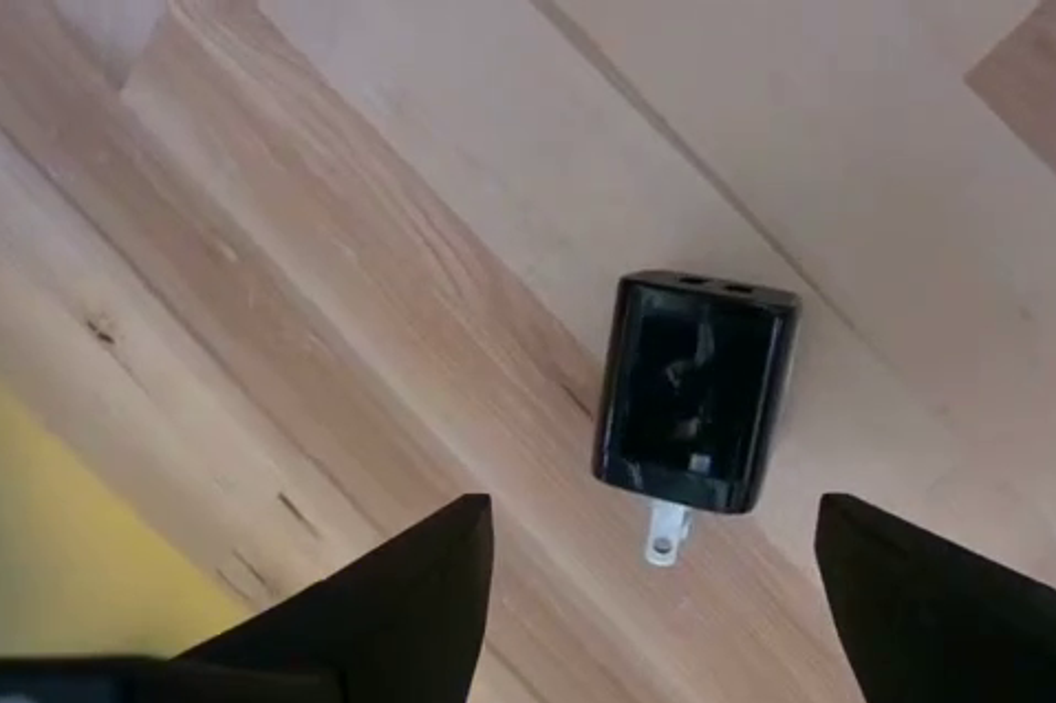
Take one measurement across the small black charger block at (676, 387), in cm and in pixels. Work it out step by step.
Real size: about 3.0 cm
Edge pixels: (605, 375), (776, 406)
Size in pixels = sqrt((776 - 605)^2 + (406 - 375)^2) = 174 px
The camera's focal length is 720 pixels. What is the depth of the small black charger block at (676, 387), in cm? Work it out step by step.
Depth = focal length * real size / size in pixels = 720 * 3.0 / 174 = 12.4 cm
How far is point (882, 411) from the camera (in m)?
0.145
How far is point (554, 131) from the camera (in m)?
0.152
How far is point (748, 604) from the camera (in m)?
0.163
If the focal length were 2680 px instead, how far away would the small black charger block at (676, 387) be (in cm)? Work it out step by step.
Depth = focal length * real size / size in pixels = 2680 * 3.0 / 174 = 46.2 cm
